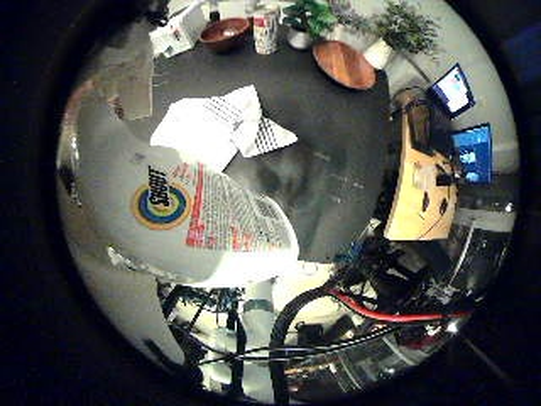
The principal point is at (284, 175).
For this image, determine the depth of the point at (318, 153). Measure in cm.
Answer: About 35.9 cm.
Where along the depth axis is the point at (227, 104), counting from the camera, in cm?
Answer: The camera is 26.0 cm from the point at (227, 104).
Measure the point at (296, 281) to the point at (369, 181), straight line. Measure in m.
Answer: roughly 1.426 m
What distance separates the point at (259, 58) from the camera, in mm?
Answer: Close to 345 mm.
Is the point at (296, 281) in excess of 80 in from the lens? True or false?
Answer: False
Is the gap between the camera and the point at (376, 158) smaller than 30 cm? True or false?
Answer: False
